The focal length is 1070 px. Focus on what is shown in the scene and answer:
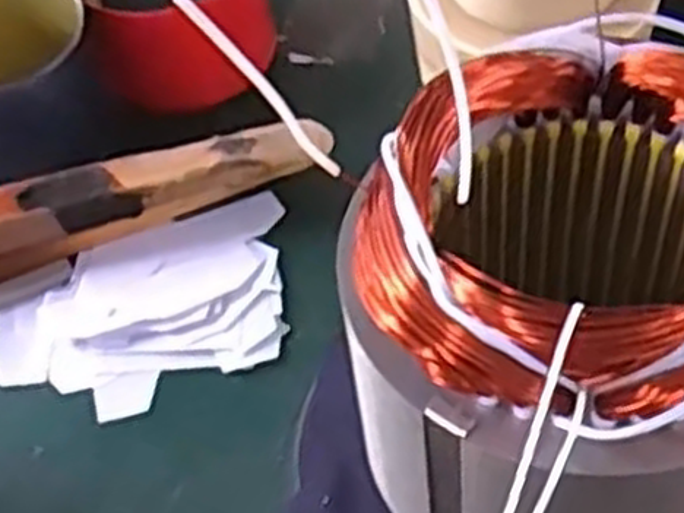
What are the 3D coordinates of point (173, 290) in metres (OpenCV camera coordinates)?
(-0.080, 0.016, 0.519)

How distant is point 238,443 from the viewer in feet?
1.54

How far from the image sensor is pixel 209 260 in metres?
0.53

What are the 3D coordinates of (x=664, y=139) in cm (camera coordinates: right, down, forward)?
(11.0, -4.0, 36.0)

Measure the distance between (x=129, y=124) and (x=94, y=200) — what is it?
0.07 m

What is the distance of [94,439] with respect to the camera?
1.577ft

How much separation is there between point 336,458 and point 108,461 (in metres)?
0.10

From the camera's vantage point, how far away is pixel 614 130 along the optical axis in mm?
367

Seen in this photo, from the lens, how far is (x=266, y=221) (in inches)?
21.57

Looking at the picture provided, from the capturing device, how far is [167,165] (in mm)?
535

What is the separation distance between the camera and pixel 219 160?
53.3 centimetres

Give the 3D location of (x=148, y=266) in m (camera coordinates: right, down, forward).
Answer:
(-0.094, 0.005, 0.533)

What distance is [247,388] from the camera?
1.598 ft

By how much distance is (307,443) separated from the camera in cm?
45.4

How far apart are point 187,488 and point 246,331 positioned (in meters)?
0.08
